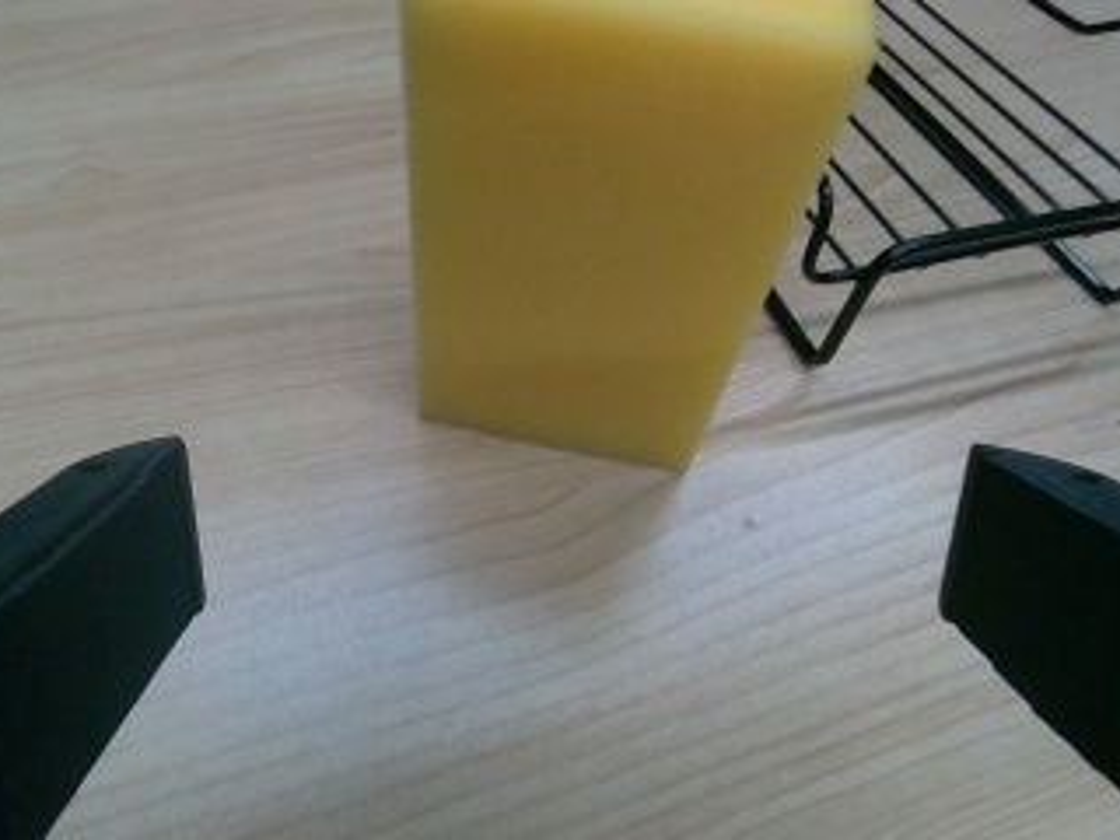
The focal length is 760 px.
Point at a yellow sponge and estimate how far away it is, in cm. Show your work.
Position in the image: (628, 211)
Endpoints: (411, 236), (789, 236)
Size in pixels = 789 - 411 = 378 px
True size ≈ 6.8 cm
Depth = focal length × true size / size in pixels = 760 × 6.8 / 378 = 13.7 cm
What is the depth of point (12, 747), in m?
0.060
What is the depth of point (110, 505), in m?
0.076
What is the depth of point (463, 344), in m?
0.168
